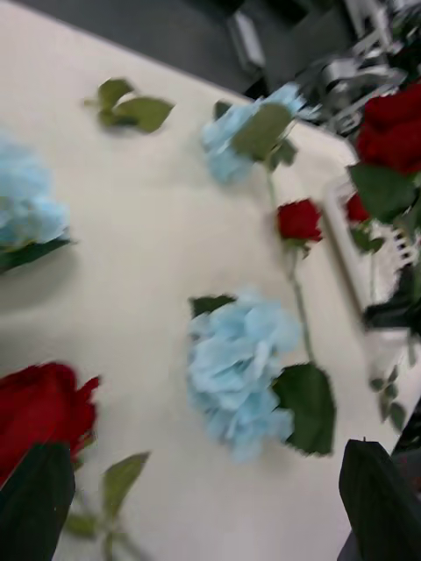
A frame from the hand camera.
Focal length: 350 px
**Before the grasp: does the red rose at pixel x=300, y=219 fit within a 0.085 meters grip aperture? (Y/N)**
Y

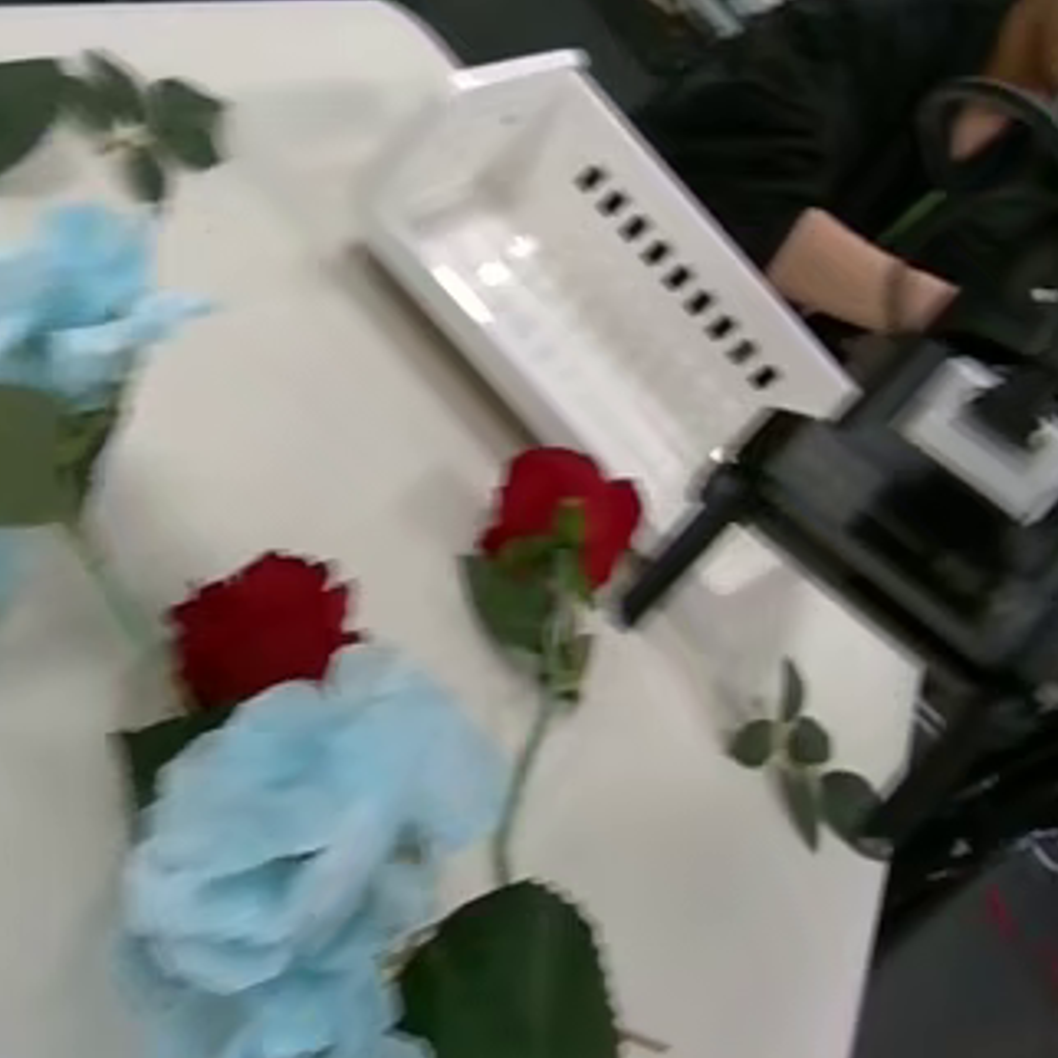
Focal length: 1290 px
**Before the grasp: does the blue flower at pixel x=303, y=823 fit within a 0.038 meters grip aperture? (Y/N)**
N

